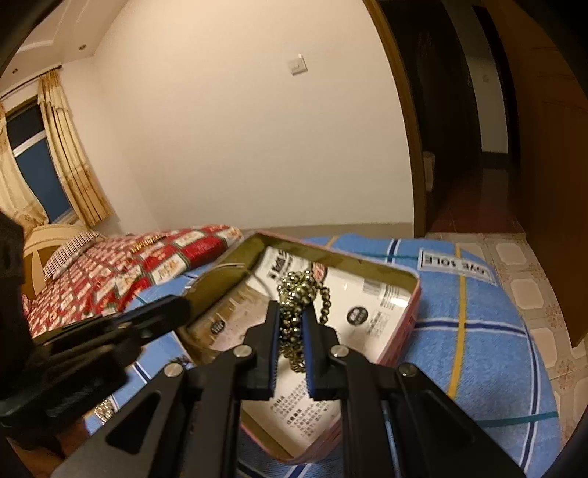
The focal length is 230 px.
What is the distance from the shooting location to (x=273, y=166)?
1.28 meters

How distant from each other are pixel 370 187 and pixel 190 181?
52.27 inches

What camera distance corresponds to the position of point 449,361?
0.12 metres

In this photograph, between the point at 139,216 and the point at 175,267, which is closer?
the point at 175,267

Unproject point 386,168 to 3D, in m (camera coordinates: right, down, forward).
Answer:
(0.515, -0.426, 1.029)

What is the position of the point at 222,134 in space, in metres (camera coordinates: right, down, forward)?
(-0.406, -0.739, 1.247)

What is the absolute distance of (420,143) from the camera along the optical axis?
2.923 feet

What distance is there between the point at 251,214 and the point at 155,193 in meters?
1.11

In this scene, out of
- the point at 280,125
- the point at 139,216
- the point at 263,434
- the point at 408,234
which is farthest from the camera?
the point at 139,216

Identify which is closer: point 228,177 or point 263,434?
point 263,434

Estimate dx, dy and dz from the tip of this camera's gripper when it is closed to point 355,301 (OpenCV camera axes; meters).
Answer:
(0.060, 0.009, 0.064)

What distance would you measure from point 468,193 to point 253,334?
6.678ft

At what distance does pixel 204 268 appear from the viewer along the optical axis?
336 millimetres

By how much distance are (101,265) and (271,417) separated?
3.014 ft

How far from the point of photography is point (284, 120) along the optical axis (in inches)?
42.18

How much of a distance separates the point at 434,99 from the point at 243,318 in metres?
2.75

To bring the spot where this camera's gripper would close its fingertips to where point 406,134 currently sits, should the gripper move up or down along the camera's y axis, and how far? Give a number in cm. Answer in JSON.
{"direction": "up", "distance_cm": 60.1}

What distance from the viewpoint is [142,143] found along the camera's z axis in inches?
59.99

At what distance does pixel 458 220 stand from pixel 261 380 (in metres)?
1.59

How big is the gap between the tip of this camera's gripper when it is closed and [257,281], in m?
0.14

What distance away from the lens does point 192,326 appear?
0.772 ft

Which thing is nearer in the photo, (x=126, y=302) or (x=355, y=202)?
(x=126, y=302)

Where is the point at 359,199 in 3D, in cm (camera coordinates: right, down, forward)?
(41.2, -29.0, 120.3)

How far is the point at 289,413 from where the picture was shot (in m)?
0.14

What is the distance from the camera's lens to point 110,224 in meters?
1.77

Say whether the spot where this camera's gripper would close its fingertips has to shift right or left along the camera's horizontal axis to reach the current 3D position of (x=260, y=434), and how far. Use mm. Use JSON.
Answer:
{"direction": "left", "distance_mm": 18}

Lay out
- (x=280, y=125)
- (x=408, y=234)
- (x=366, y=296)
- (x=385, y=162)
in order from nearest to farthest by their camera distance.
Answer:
(x=366, y=296), (x=385, y=162), (x=280, y=125), (x=408, y=234)
